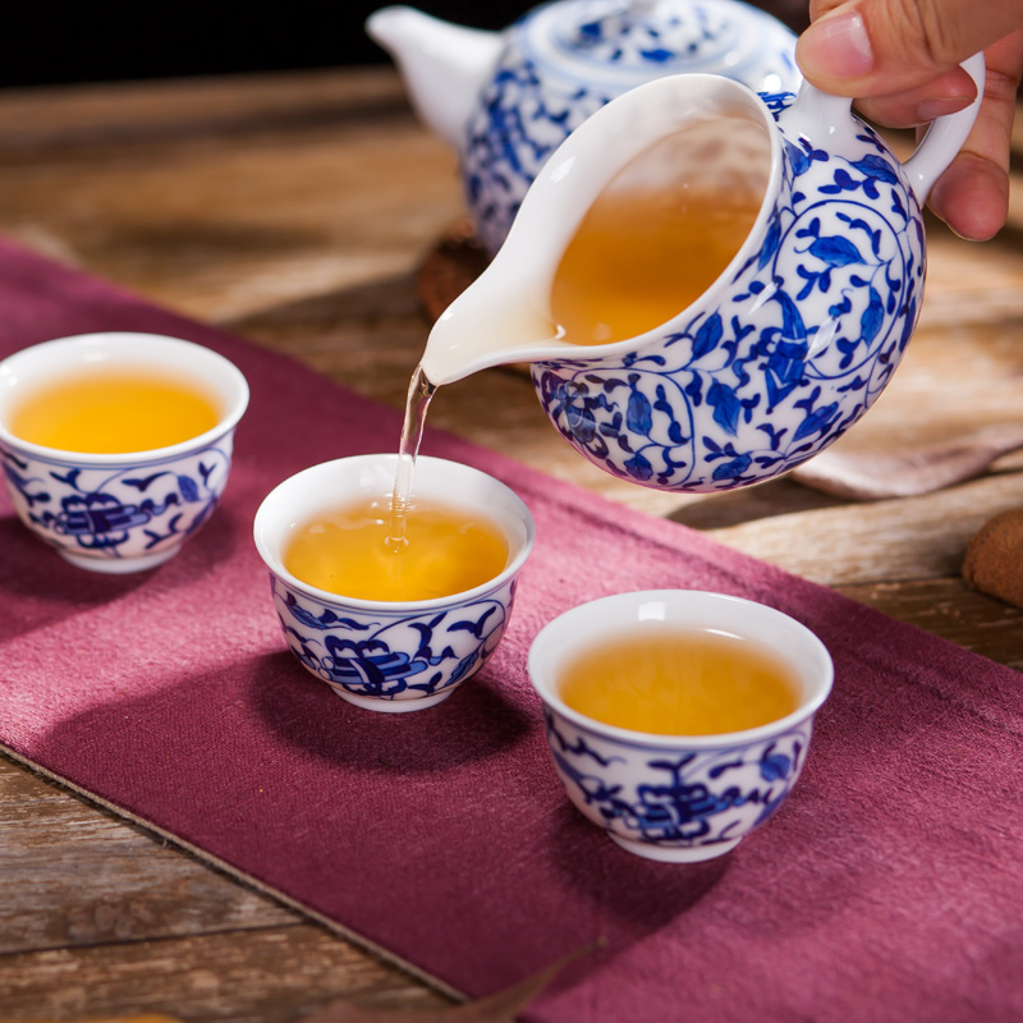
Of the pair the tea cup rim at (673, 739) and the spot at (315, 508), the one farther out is the spot at (315, 508).
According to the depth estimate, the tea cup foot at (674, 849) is 43.2 cm from the camera.
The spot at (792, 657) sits 44.3 cm from the camera.
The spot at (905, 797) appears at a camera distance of 45.6 cm.
